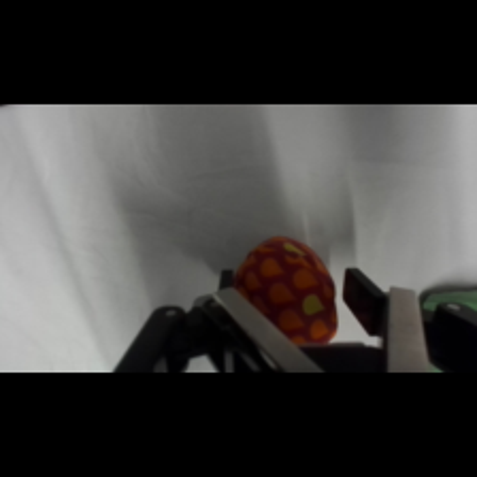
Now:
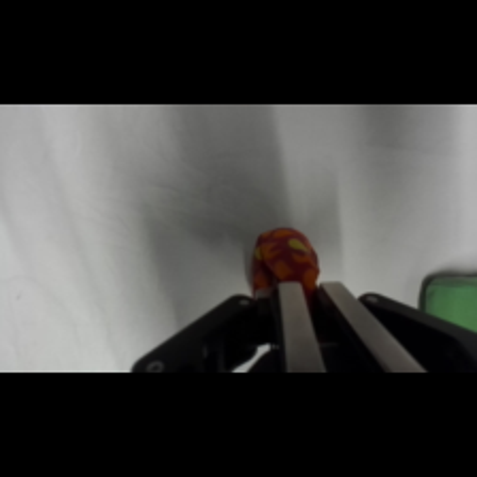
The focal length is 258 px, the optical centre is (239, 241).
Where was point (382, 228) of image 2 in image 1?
[374, 245]
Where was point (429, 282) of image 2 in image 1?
[425, 297]
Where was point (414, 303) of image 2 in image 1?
hidden
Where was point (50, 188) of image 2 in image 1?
[16, 219]
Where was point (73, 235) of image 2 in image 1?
[44, 268]
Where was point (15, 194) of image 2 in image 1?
out of view
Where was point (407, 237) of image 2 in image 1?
[401, 252]
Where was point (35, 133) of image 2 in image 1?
out of view
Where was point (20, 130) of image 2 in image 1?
out of view
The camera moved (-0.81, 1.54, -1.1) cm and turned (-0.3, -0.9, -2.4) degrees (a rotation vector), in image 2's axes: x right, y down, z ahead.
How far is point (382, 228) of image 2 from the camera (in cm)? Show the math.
Same point in image 1: (374, 245)
Lens distortion: small
With the camera's turn undone = (374, 245) rotated by (0.3, 0.9, 2.4) degrees = (379, 249)
Shift in y = 249 - 228 = 21 px
Pixels from centre = 249 - 241 = 8 px
Depth = (focal length * move down - pixels from centre * move ahead) / shift = (258 * 1.54 - 8 * (-1.1)) / 21 = (397.32 - (-8.8)) / 21 = 406.12 / 21 = 19.3 cm
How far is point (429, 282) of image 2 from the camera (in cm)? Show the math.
Same point in image 1: (425, 297)
Lens distortion: small
With the camera's turn undone = (425, 297) rotated by (0.3, 0.9, 2.4) degrees = (428, 304)
Shift in y = 304 - 282 = 22 px
Pixels from centre = 304 - 241 = 63 px
Depth = (focal length * move down - pixels from centre * move ahead) / shift = (258 * 1.54 - 63 * (-1.1)) / 22 = (397.32 - (-69.3)) / 22 = 466.62 / 22 = 21.2 cm
